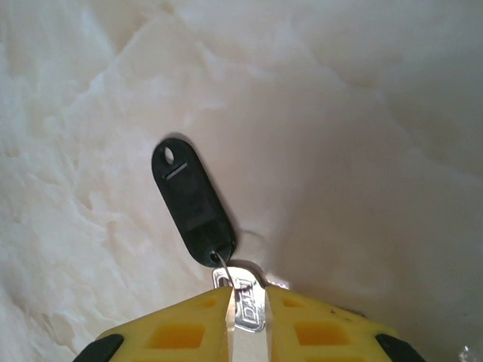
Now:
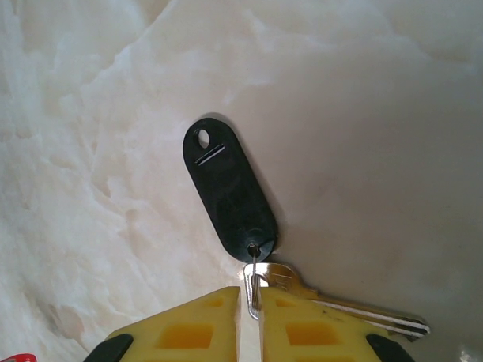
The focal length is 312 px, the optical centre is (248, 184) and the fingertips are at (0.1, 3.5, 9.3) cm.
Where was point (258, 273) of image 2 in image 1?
[223, 276]
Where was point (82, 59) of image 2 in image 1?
[62, 84]
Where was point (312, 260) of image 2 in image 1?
[266, 263]
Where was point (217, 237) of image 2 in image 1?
[184, 245]
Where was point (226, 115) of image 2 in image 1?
[187, 135]
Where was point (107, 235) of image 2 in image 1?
[91, 246]
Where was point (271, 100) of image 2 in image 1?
[223, 122]
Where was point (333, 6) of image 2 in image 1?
[268, 41]
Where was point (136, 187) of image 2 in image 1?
[114, 200]
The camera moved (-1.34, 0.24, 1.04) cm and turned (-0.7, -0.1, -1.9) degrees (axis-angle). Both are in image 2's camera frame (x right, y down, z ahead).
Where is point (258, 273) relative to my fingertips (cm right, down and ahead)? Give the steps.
Match in image 1: (223, 276)
Lens distortion: small
Corrected for the turn = (223, 276) rotated by (0.7, 0.1, 1.9) degrees = (221, 271)
Disparity in x = 221 − 258 = -37 px
Pixels from centre = 221 − 248 = -27 px
Depth = (focal length × move right − pixels from centre × move ahead) ÷ disparity = (312 × (-1.34) − (-27) × 1.04) ÷ (-37) = (-418.08 − (-28.08)) ÷ (-37) = -390 ÷ (-37) = 10.5 cm
Right of the camera = (x − centre x) × depth ÷ focal length = (258 − 248) × 10.5 ÷ 312 = 0.3 cm
Down from the camera = (y − centre y) × depth ÷ focal length = (273 − 184) × 10.5 ÷ 312 = 3.0 cm
Offset = (right, down, depth) − fingertips = (0.3, 3.0, 10.5) − (0.1, 3.5, 9.3) = (0.2, -0.5, 1.2) cm
Would the fingertips close on that exact spot? maybe
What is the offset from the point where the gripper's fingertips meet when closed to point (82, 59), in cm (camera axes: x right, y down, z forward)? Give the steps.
Match in image 1: (62, 84)
Lens distortion: small
Corrected for the turn = (62, 84) rotated by (0.7, 0.1, 1.9) degrees = (65, 74)
Disparity in x = 65 − 82 = -17 px
Pixels from centre = 65 − 248 = -183 px
Depth = (focal length × move right − pixels from centre × move ahead) ÷ disparity = (312 × (-1.34) − (-183) × 1.04) ÷ (-17) = (-418.08 − (-190.32)) ÷ (-17) = -227.76 ÷ (-17) = 13.4 cm
Right of the camera = (x − centre x) × depth ÷ focal length = (82 − 248) × 13.4 ÷ 312 = -7.1 cm
Down from the camera = (y − centre y) × depth ÷ focal length = (59 − 184) × 13.4 ÷ 312 = -5.4 cm
Offset = (right, down, depth) − fingertips = (-7.1, -5.4, 13.4) − (0.1, 3.5, 9.3) = (-7.2, -8.9, 4.1) cm
Would the fingertips close on that exact spot? no
